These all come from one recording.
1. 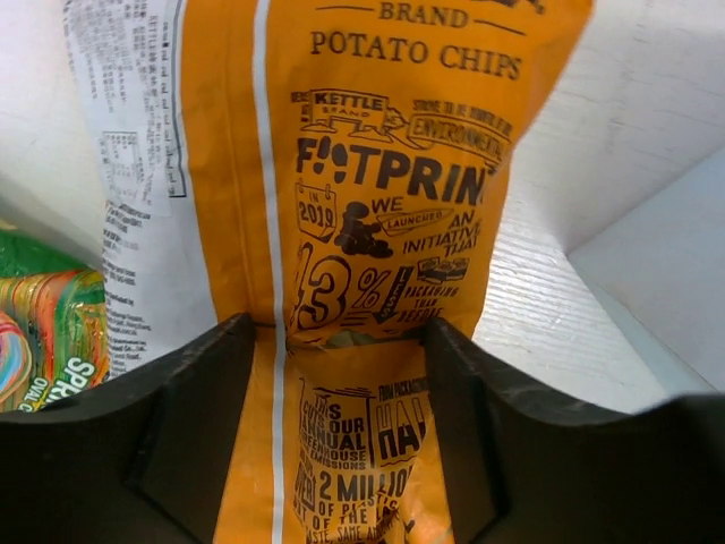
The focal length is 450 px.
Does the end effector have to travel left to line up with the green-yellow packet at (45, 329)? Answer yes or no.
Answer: Yes
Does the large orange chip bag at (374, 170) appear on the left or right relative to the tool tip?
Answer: Right
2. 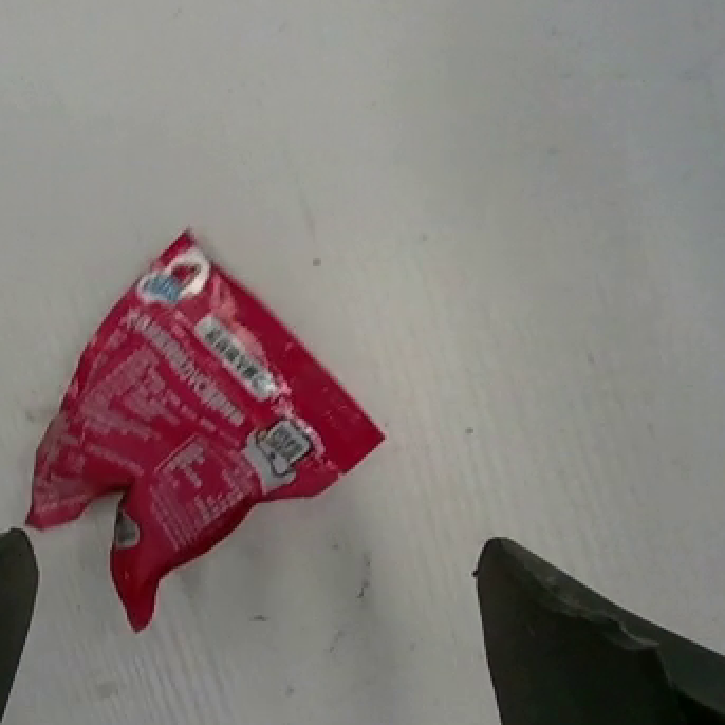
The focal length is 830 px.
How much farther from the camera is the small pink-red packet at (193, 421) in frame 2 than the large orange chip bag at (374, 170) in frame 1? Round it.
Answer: 6 inches
